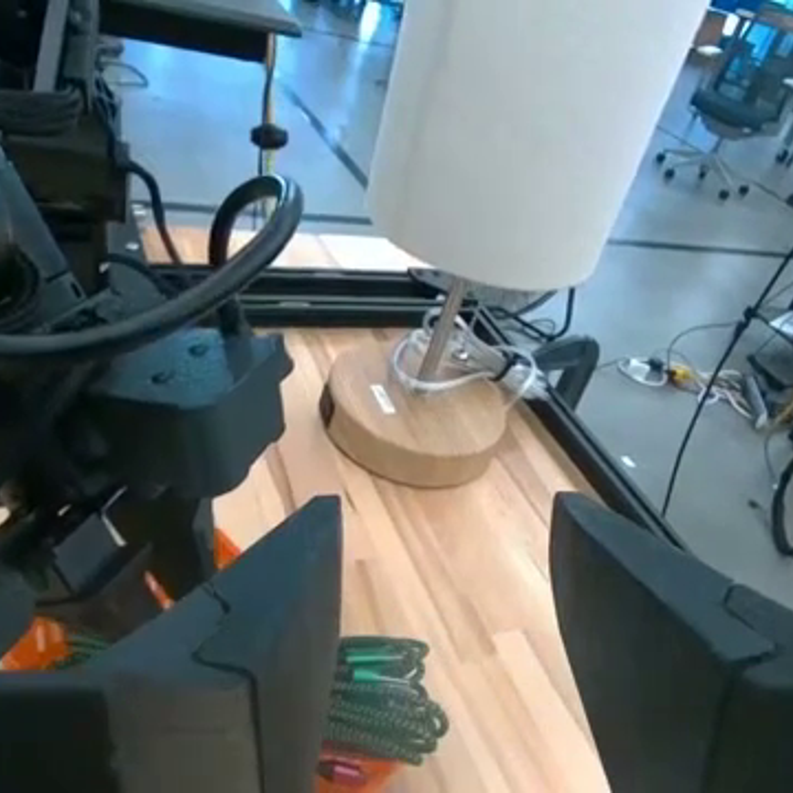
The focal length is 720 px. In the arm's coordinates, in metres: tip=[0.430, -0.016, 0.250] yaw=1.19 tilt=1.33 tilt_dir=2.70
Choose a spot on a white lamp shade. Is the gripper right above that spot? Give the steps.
White lamp shade: pixel (529, 78)
Spot straight below the gripper: below the image
Gap right in the image ≈ 0.056 m
Gap up in the image ≈ 0.301 m
Image right, in the arm's axes = (cos(yaw), sin(yaw)) = (cos(1.19), sin(1.19)) = (0.372, 0.928)
Image up, in the arm's axes = (-sin(yaw), cos(yaw)) = (-0.928, 0.372)
Move = gap right × image right + gap up × image up = 0.056 × (0.372, 0.928) + 0.301 × (-0.928, 0.372) = (-0.258, 0.164) m
New position = tip + move = (0.430, -0.016) + (-0.258, 0.164) = (0.172, 0.148) m
Length of the move = √((-0.258)² + 0.164²) = 0.306 m
Lined up (within 0.02 m)? 0.306 ≥ 0.02, so no
